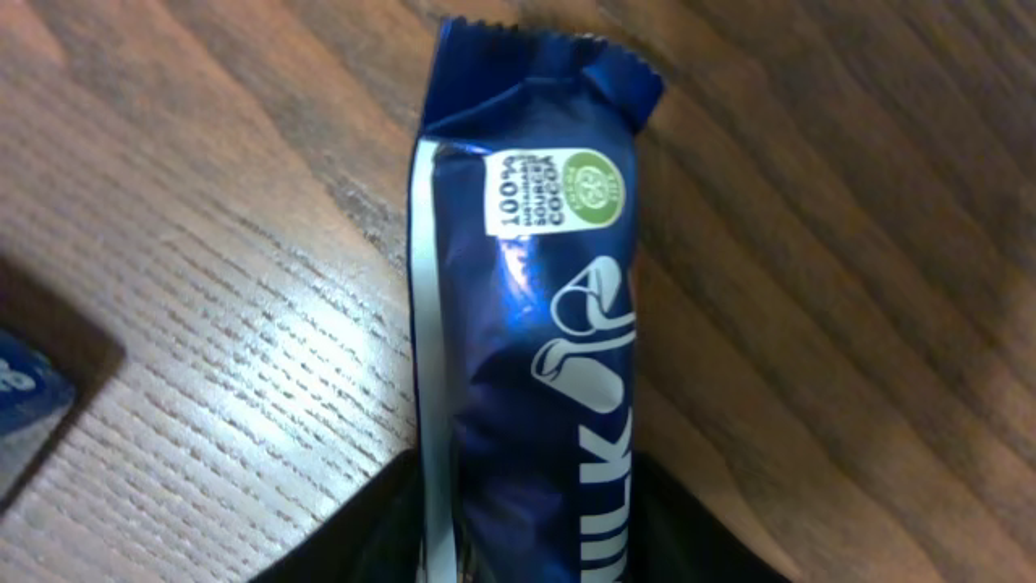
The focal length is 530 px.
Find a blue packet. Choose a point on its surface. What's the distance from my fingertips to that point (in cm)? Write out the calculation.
Where the fingertips would meet: pixel (516, 478), depth: about 9.5 cm
Blue packet: pixel (541, 99), depth: about 6.8 cm
Forward = object depth - fingertip depth = 6.8 - 9.5 = -2.7 cm
Right of the fingertips: about 0.3 cm
Down from the fingertips: about -5.8 cm
Distance = sqrt(forward^2 + right^2 + down^2) = sqrt((-2.7)^2 + 0.3^2 + (-5.8)^2) = 6.4 cm
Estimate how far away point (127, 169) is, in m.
0.087
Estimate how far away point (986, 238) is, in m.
0.092
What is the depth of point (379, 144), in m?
0.087
